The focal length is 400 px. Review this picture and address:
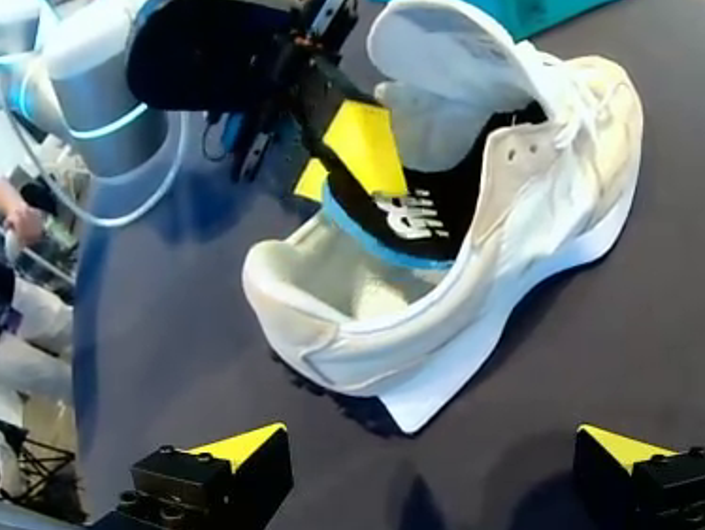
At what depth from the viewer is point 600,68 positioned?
0.657ft

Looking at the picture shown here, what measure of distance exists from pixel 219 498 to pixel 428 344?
0.11 m

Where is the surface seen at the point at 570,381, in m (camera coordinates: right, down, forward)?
(0.114, 0.062, 0.181)

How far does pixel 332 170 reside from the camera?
0.16 meters

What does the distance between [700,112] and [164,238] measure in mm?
554

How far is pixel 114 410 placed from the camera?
0.34 metres

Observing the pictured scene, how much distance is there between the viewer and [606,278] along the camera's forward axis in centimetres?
19.8

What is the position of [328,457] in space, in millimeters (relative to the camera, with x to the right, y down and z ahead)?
(-18, 115, 221)

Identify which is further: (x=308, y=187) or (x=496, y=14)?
(x=496, y=14)

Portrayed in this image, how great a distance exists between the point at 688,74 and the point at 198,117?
2.138 ft

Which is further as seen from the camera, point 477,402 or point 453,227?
point 477,402

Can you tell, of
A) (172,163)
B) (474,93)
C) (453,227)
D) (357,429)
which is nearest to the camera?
(453,227)

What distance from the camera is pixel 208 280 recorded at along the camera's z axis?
35.2 cm

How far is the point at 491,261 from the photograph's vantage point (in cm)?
14.8

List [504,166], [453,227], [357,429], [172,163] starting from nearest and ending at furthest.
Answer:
[504,166] < [453,227] < [357,429] < [172,163]

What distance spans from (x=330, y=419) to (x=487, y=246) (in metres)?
0.15

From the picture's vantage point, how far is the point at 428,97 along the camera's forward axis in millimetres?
184

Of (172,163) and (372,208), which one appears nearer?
(372,208)

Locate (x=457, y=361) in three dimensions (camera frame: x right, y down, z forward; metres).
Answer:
(0.052, 0.049, 0.192)

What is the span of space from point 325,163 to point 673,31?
17.04 inches

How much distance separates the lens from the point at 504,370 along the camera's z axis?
201mm

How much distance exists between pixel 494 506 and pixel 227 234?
0.32 m

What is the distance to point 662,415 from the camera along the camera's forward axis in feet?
0.48
